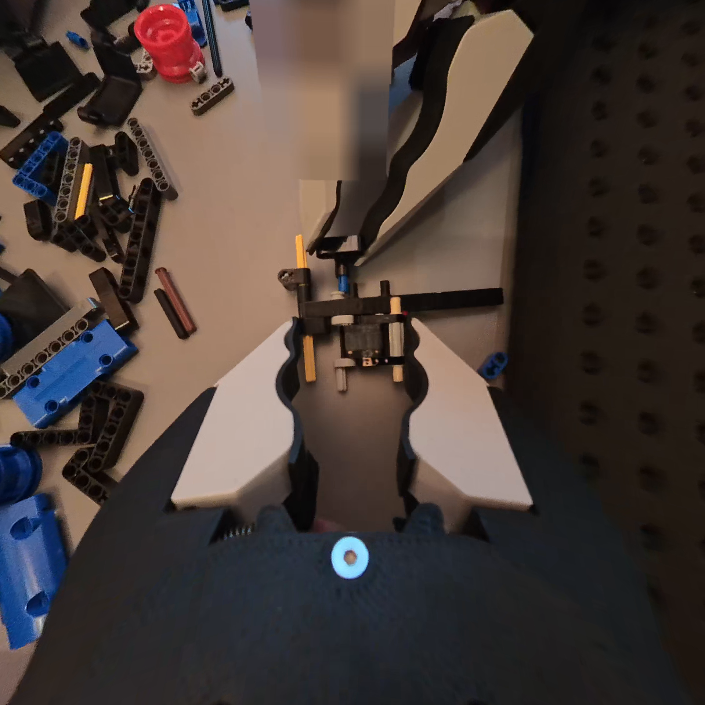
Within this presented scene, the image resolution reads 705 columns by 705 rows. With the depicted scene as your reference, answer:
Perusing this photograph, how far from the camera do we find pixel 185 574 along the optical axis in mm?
47

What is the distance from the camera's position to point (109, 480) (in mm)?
141

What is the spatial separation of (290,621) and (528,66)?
0.568 feet

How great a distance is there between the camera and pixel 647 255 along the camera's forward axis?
0.446 ft

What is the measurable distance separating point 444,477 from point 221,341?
131mm

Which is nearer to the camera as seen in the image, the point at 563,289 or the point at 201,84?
the point at 563,289

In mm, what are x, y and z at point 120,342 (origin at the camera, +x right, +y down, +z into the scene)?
(-117, -5, 148)

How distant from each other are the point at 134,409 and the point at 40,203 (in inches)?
5.21

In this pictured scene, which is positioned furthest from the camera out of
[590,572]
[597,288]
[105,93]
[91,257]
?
[105,93]

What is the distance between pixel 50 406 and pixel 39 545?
6.1cm

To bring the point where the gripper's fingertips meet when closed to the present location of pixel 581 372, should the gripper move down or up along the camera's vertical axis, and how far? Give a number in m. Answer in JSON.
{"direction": "down", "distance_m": 0.024}

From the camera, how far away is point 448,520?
0.066 meters

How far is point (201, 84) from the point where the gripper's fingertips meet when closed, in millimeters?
184

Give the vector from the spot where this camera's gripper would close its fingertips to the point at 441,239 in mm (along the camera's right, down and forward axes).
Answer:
(49, -46, 11)

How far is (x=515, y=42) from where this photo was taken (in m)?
0.102

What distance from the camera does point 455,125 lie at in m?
0.114

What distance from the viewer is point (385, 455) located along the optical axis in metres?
0.142

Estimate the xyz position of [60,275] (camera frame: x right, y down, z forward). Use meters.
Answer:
(-0.163, -0.043, 0.165)

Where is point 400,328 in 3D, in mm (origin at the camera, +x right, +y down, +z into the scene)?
(23, -11, 140)

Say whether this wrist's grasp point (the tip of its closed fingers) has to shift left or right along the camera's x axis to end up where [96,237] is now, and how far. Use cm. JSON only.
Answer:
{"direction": "left", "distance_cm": 14.6}

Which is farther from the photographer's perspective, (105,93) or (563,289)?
(105,93)

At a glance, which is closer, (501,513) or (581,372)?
(501,513)

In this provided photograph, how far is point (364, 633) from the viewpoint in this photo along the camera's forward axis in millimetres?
41

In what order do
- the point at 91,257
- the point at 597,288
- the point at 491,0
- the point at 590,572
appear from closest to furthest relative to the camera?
1. the point at 590,572
2. the point at 491,0
3. the point at 597,288
4. the point at 91,257

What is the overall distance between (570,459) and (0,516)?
0.247 m

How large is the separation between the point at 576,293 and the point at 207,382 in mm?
181

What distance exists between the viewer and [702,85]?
15.2 centimetres
